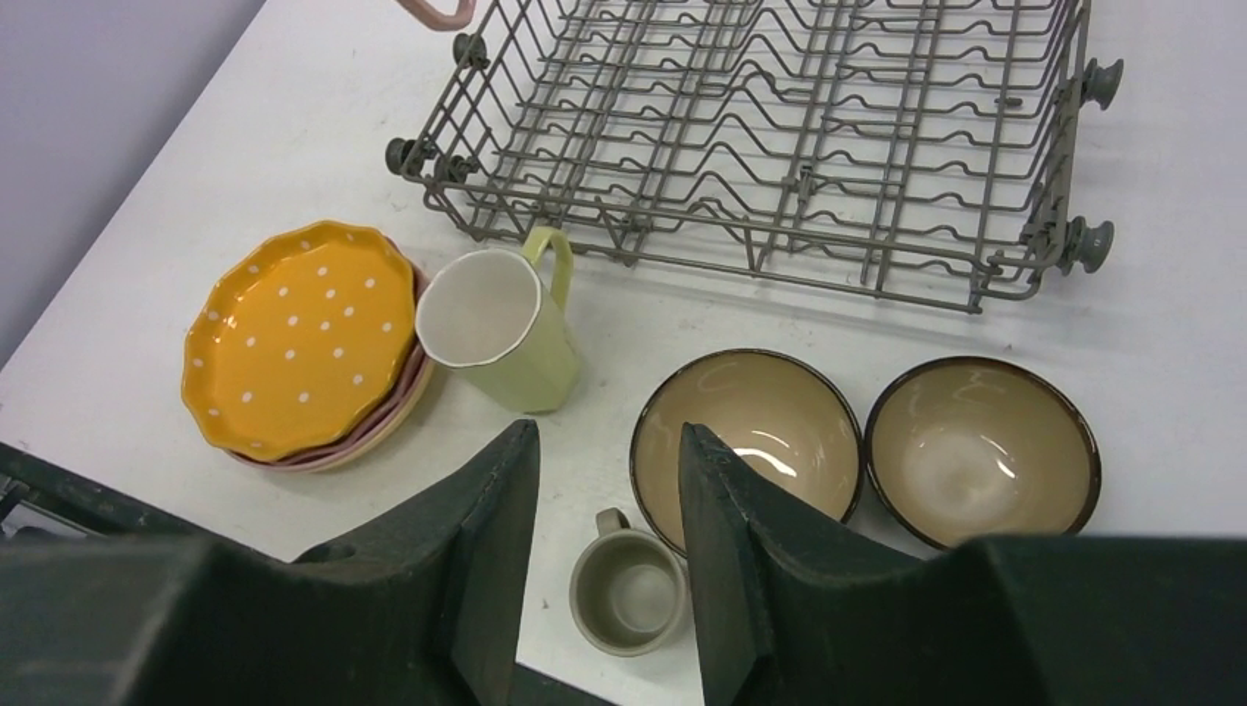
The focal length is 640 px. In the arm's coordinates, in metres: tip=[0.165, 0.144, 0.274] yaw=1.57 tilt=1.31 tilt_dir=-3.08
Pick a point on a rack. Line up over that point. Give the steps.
Rack: pixel (819, 143)
Where the gripper would land: (718, 565)
Gap right in the image ≈ 0.104 m
Gap up in the image ≈ 0.319 m
Image right, in the arm's axes = (cos(yaw), sin(yaw)) = (cos(1.57), sin(1.57)) = (0.001, 1.000)
Image up, in the arm's axes = (-sin(yaw), cos(yaw)) = (-1.000, 0.001)
Move = gap right × image right + gap up × image up = 0.104 × (0.001, 1.000) + 0.319 × (-1.000, 0.001) = (-0.319, 0.104) m
Target = tip + move = (0.165, 0.144) + (-0.319, 0.104) = (-0.154, 0.248) m
Length of the move = √((-0.319)² + 0.104²) = 0.336 m
Lined up already (within 0.02 m)? 0.336 ≥ 0.02, so no
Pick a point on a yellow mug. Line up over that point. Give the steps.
Yellow mug: pixel (491, 324)
Where the gripper would land: (718, 565)
Gap right in the image ≈ -0.130 m
Gap up in the image ≈ 0.147 m
Image right, in the arm's axes = (cos(yaw), sin(yaw)) = (cos(1.57), sin(1.57)) = (0.001, 1.000)
Image up, in the arm's axes = (-sin(yaw), cos(yaw)) = (-1.000, 0.001)
Move = gap right × image right + gap up × image up = -0.130 × (0.001, 1.000) + 0.147 × (-1.000, 0.001) = (-0.147, -0.130) m
Target = tip + move = (0.165, 0.144) + (-0.147, -0.130) = (0.018, 0.014) m
Length of the move = √((-0.147)² + (-0.130)²) = 0.196 m
Lined up already (within 0.02 m)? 0.196 ≥ 0.02, so no
